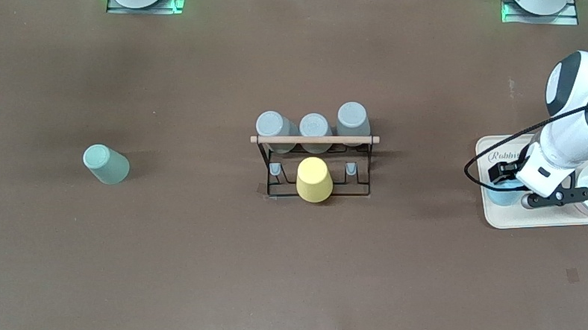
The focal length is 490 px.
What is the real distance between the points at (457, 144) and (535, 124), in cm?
19.5
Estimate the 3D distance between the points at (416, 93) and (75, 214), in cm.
83.9
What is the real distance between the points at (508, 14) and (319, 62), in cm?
51.4
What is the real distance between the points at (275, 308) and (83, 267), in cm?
42.7
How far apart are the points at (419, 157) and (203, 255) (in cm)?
53.8
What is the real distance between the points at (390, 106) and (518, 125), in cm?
30.7
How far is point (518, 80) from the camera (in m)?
1.197
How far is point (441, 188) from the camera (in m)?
1.109
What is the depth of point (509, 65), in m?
1.213
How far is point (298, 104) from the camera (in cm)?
118.3
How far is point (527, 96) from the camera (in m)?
1.181
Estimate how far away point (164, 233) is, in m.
1.079
